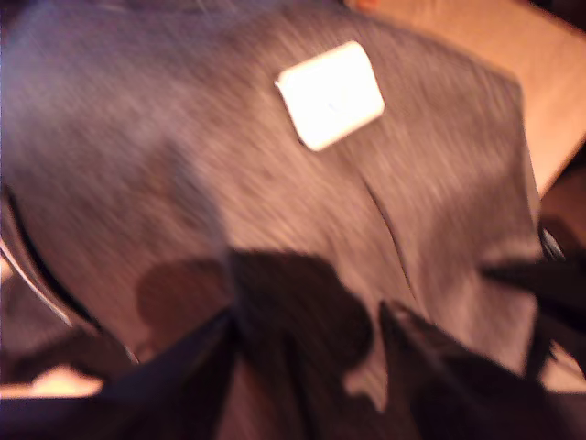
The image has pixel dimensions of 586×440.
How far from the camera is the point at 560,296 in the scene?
0.202 metres

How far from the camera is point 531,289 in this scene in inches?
8.29

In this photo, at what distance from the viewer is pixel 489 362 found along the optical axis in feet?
0.299

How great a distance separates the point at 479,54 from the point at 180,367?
613mm

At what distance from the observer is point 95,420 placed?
0.060m

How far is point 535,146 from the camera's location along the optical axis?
49.4cm

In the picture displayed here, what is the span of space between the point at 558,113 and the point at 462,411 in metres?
0.556

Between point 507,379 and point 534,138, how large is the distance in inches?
19.64

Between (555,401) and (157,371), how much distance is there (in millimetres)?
74

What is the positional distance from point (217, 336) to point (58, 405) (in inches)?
2.09

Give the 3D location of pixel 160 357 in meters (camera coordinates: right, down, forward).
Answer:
(-0.032, 0.031, 0.097)

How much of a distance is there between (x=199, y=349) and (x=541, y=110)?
1.847ft

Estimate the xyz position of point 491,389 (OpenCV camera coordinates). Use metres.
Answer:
(0.037, 0.031, 0.079)

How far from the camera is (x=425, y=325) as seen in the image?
111 mm

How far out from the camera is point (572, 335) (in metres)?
0.206

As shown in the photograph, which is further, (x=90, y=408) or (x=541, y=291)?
(x=541, y=291)

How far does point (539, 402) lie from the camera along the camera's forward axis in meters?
0.062

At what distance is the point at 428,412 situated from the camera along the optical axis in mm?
102

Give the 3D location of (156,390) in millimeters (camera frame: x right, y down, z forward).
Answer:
(-28, 33, 82)
